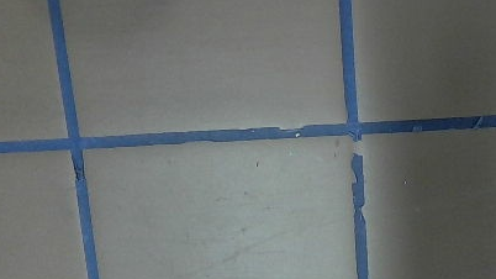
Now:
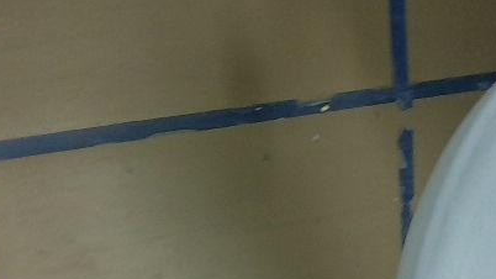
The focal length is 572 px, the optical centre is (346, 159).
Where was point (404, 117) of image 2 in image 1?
[355, 146]
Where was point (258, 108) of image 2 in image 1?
[253, 130]
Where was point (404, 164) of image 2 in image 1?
[355, 179]
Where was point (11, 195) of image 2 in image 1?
[106, 170]
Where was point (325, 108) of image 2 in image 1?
[298, 134]
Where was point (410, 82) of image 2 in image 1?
[359, 121]
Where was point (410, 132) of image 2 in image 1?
[360, 157]
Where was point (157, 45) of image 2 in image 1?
[193, 86]
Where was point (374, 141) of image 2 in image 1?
[333, 160]
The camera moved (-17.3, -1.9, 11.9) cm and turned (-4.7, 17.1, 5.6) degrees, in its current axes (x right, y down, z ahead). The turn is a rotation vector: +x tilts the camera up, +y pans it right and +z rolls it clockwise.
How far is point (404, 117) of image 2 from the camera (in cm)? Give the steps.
Same point in image 1: (355, 146)
Lens distortion: small
Without the rotation = (355, 146) rotated by (4.7, -17.1, -5.6) degrees = (176, 105)
Disparity in x = 176 − 404 = -228 px
Pixels from centre = 176 − 346 = -170 px
Depth = (focal length × move right − pixels from centre × move ahead) / disparity = (572 × (-17.3) − (-170) × 11.9) / (-228) = (-9895.6 − (-2023)) / (-228) = -7872.6 / (-228) = 34.5 cm
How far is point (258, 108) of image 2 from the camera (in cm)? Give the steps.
Same point in image 1: (253, 130)
Lens distortion: small
Without the rotation = (253, 130) rotated by (4.7, -17.1, -5.6) degrees = (56, 96)
Disparity in x = 56 − 258 = -202 px
Pixels from centre = 56 − 346 = -290 px
Depth = (focal length × move right − pixels from centre × move ahead) / disparity = (572 × (-17.3) − (-290) × 11.9) / (-202) = (-9895.6 − (-3451)) / (-202) = -6444.6 / (-202) = 31.9 cm
